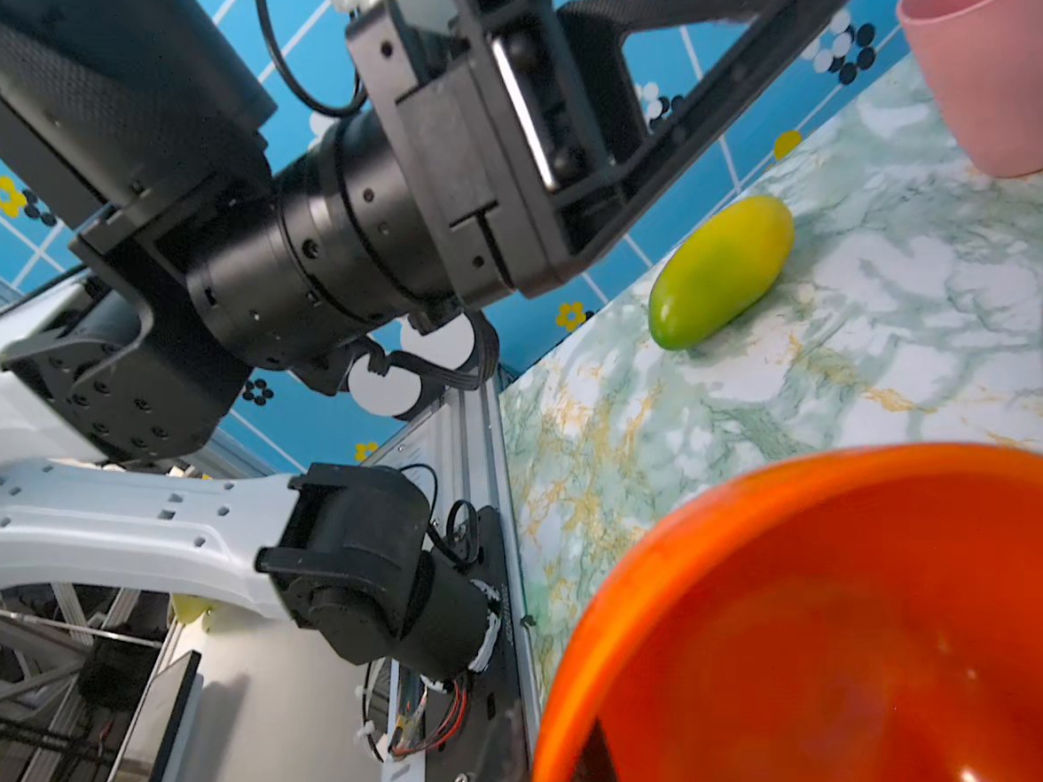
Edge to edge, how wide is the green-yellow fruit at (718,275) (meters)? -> About 0.059m across.
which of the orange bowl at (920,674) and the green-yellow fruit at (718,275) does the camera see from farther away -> The green-yellow fruit is more distant.
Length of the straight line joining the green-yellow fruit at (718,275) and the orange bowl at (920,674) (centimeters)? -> ~31.7cm
